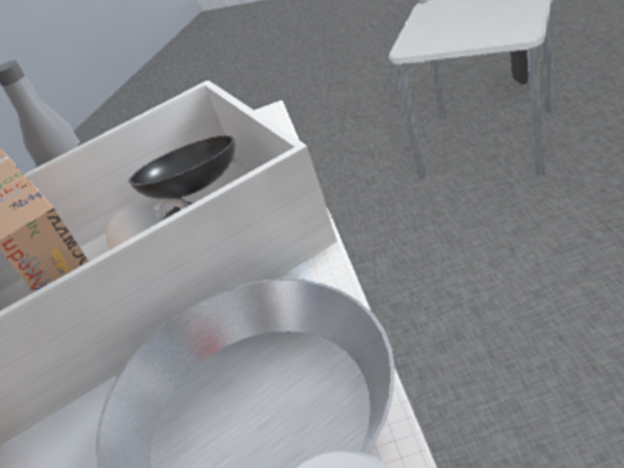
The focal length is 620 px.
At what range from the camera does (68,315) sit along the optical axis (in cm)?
53.6

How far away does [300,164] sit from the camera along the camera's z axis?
0.59 meters

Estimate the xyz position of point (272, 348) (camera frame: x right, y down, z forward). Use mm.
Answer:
(-36, 103, 556)

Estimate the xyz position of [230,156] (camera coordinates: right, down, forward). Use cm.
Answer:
(-8.6, -8.2, 64.7)

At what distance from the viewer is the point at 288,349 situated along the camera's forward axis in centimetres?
54.9

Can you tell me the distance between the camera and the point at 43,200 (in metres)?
0.54

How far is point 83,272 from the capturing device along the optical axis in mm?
526

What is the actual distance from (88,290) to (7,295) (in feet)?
0.91

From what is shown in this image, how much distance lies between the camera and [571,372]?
1.43 metres

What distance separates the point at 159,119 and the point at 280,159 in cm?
25.6

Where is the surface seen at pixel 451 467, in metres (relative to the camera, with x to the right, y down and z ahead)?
(0.294, 0.496, 1.331)

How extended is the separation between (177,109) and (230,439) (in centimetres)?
43.6

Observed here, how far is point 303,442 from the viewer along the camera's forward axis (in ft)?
1.55

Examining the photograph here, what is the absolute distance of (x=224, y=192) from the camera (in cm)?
56.1

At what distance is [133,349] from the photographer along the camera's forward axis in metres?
0.59
